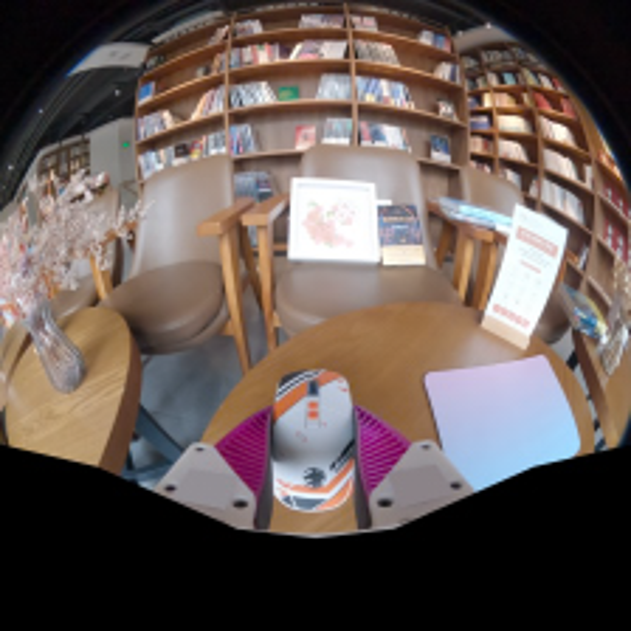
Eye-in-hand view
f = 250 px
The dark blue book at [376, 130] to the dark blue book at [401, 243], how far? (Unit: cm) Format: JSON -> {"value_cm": 110.4}
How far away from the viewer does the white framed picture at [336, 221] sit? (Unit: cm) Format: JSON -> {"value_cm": 75.0}
